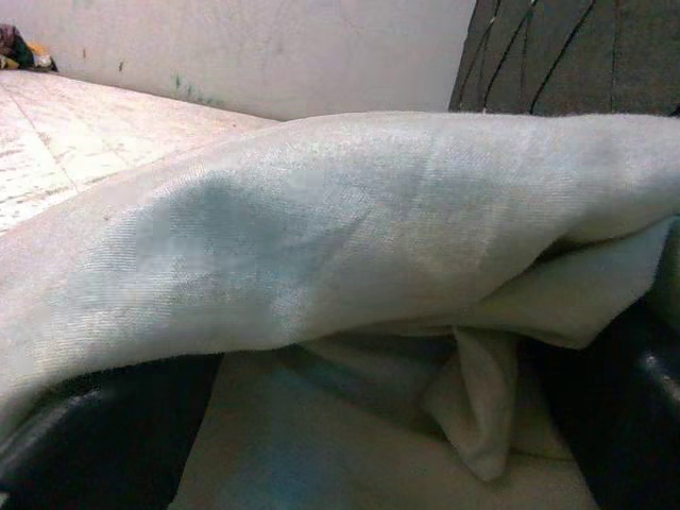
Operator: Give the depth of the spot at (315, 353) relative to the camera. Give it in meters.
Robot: 0.088 meters
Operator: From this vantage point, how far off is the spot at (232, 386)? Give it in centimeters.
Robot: 8.9 centimeters
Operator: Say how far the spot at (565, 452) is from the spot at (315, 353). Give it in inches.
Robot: 1.9 inches
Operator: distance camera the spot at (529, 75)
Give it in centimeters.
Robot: 66.6 centimeters
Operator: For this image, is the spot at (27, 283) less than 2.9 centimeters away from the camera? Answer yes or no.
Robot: no
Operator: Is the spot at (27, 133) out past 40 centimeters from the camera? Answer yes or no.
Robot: yes
